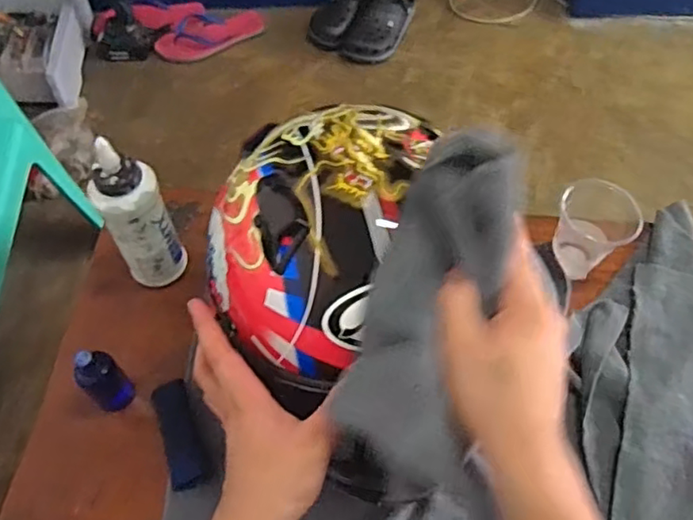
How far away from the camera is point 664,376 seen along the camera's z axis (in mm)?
600

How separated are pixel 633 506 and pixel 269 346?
1.190ft

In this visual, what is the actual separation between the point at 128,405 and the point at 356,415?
310 mm

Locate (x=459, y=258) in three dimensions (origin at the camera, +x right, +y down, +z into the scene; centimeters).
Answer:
(6.9, -0.1, 37.9)

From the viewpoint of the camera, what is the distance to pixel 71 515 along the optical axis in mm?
546

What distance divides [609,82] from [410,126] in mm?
1324

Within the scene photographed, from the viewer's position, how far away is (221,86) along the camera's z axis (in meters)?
1.460

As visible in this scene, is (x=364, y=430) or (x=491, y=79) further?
(x=491, y=79)

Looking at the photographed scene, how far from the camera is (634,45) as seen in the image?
1.573m

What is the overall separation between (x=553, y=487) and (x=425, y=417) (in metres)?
0.078

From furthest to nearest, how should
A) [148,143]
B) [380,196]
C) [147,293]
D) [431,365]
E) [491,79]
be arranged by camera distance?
[491,79] → [148,143] → [147,293] → [380,196] → [431,365]

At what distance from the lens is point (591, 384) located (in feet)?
1.928

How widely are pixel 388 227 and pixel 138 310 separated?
368 mm

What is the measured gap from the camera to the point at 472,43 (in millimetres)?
1509

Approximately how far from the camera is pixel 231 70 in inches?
58.71

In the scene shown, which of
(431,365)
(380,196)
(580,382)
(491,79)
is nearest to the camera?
(431,365)

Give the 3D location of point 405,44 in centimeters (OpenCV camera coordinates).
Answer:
(14.6, -53.1, 151.8)

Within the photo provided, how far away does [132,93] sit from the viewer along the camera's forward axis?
145.0 cm

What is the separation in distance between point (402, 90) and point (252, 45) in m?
0.403

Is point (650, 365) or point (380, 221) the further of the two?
point (650, 365)

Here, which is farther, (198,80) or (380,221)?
(198,80)

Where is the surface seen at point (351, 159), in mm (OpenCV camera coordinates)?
(4, -70, 427)

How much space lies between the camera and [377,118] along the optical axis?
465mm
